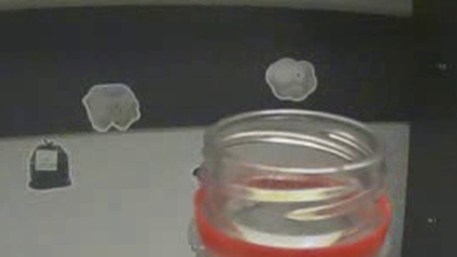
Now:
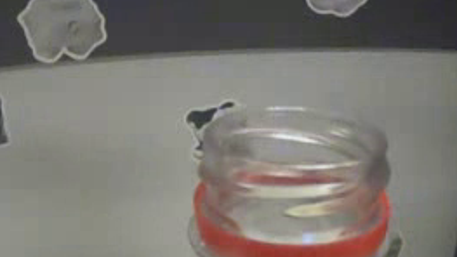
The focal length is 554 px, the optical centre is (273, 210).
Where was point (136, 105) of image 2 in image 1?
[162, 163]
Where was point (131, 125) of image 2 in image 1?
[159, 178]
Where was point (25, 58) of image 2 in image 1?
[86, 127]
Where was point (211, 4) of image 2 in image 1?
[210, 94]
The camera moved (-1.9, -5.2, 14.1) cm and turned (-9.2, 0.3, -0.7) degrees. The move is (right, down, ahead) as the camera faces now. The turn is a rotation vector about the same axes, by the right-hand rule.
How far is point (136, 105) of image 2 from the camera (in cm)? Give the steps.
Same point in image 1: (162, 163)
Lens distortion: too large to triangulate
Depth ≈ 29.8 cm
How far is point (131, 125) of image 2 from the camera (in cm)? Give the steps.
Same point in image 1: (159, 178)
Lens distortion: too large to triangulate
Depth ≈ 30.2 cm
